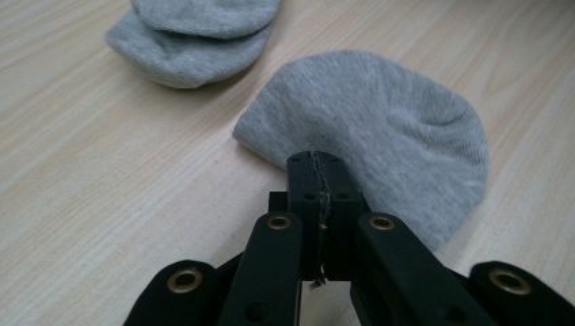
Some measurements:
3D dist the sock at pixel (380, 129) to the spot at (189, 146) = 8.0 cm.
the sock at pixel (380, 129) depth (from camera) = 11.8 cm.
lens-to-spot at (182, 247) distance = 10.7 cm.
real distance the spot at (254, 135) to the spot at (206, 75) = 3.3 cm.
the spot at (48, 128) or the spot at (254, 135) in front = The spot at (254, 135).
